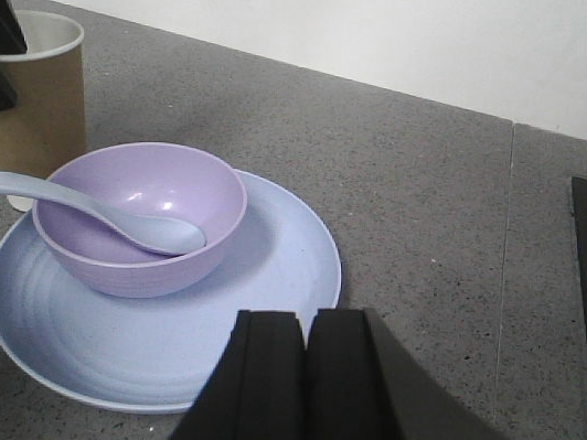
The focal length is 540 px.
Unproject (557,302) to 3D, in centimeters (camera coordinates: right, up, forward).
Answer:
(20.1, -6.3, 41.7)

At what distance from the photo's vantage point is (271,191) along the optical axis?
0.434m

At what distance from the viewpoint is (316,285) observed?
0.381 metres

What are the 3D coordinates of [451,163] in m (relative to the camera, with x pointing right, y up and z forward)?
(0.163, 0.058, 0.558)

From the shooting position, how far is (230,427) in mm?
77

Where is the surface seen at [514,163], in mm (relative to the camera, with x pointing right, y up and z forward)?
(233, 59, 573)

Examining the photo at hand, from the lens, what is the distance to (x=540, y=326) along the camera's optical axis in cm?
39.5

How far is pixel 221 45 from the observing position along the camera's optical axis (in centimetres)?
73.2

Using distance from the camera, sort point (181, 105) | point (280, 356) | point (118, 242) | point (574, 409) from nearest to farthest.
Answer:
1. point (280, 356)
2. point (574, 409)
3. point (118, 242)
4. point (181, 105)

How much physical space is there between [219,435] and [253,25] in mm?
687

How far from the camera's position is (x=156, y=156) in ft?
1.351

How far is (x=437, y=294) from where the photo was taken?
1.335ft

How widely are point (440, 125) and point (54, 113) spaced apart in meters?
0.413

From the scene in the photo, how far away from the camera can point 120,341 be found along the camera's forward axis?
0.336m

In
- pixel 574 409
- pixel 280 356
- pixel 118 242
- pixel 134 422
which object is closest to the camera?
pixel 280 356

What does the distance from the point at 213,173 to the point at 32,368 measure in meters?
0.176

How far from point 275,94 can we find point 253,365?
0.573m

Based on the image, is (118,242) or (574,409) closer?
(574,409)

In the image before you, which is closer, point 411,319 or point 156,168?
point 411,319

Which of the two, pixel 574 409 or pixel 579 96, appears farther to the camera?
pixel 579 96

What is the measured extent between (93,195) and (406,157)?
12.12 inches

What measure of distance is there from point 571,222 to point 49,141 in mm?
445

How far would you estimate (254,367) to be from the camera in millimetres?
91
